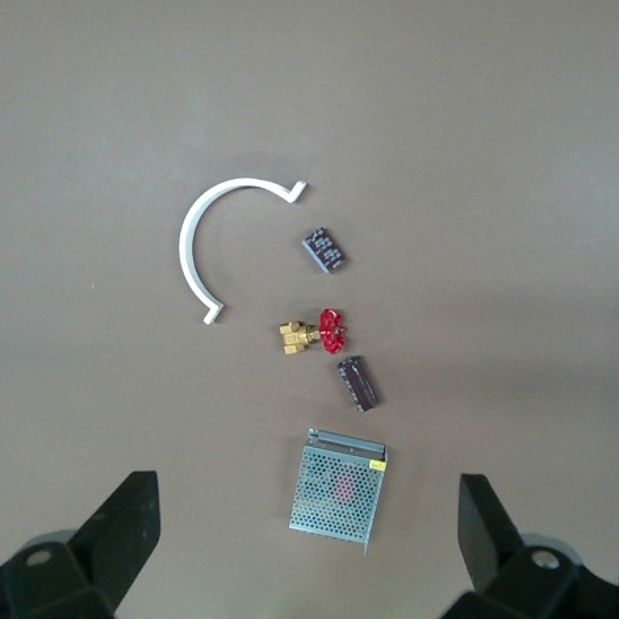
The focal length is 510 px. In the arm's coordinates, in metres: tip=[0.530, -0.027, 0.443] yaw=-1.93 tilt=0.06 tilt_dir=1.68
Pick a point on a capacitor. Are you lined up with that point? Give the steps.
Capacitor: pixel (359, 384)
Where the gripper would land: (352, 317)
Offset right in the picture ~ 0.007 m
Offset up in the picture ~ -0.076 m
Picture right, in the arm's axes = (cos(yaw), sin(yaw)) = (cos(-1.93), sin(-1.93)) = (-0.352, -0.936)
Picture up, in the arm's axes = (-sin(yaw), cos(yaw)) = (0.936, -0.352)
Move = offset right * picture right + offset up * picture up = 0.007 * (-0.352, -0.936) + (-0.076) * (0.936, -0.352) = (-0.074, 0.020) m
New position = tip + move = (0.530, -0.027) + (-0.074, 0.020) = (0.456, -0.007) m
Distance to move = sqrt((-0.074)**2 + 0.020**2) = 0.077 m
Lined up (within 0.02 m)? 0.077 >= 0.02, so no
